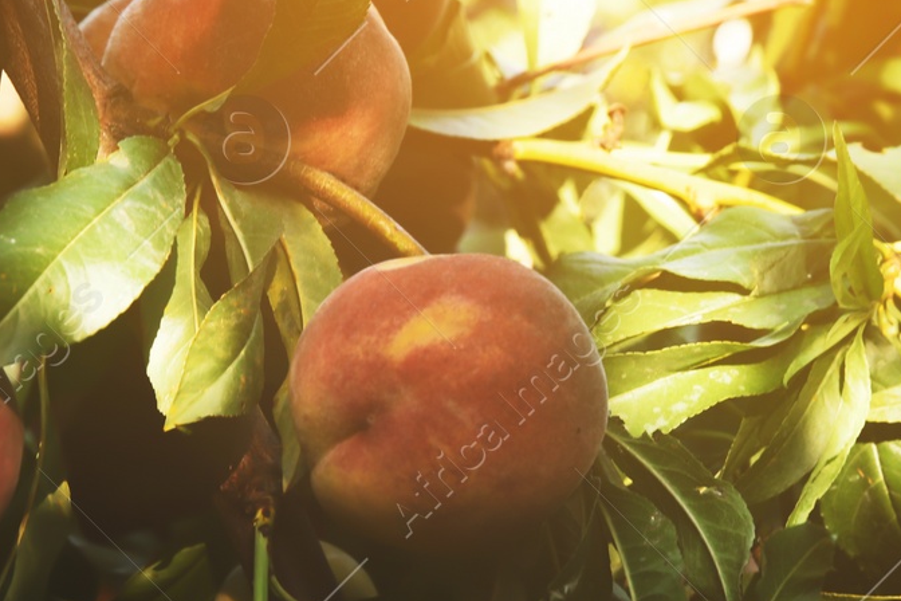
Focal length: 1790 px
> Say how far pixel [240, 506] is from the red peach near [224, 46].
Approximately 10.2 cm.
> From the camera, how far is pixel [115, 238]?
Close to 35.6 cm.
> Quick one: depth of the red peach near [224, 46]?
It's about 39.8 cm away.
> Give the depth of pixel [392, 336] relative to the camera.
Looks like 36.9 cm.
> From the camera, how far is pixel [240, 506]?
39.4 cm, roughly.
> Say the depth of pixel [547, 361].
Depth: 37.1 cm.
